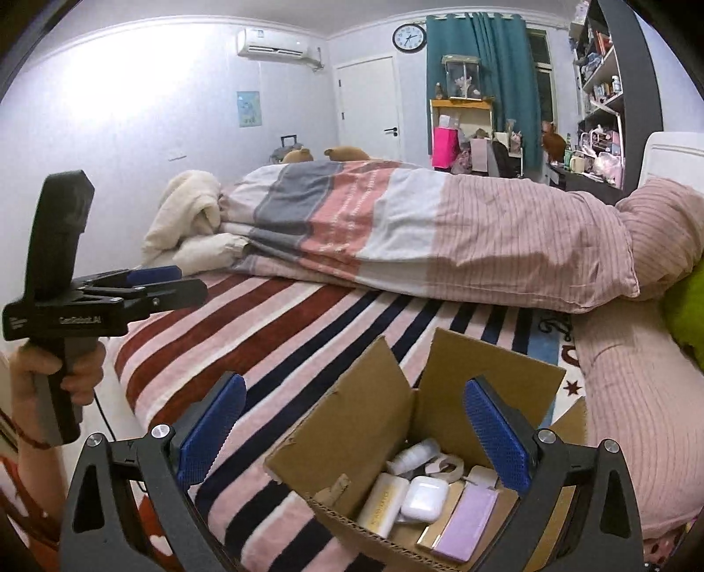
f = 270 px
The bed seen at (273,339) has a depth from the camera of 0.500 meters.
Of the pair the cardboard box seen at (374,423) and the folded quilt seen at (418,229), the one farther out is the folded quilt.
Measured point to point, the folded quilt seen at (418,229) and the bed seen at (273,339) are 0.368 meters apart.
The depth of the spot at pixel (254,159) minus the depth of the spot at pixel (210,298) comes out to 1.675 meters.
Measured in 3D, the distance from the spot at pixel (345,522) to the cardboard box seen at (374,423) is 0.117 meters.
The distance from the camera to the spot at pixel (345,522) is 0.098 meters.
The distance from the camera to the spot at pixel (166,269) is 0.224 meters.
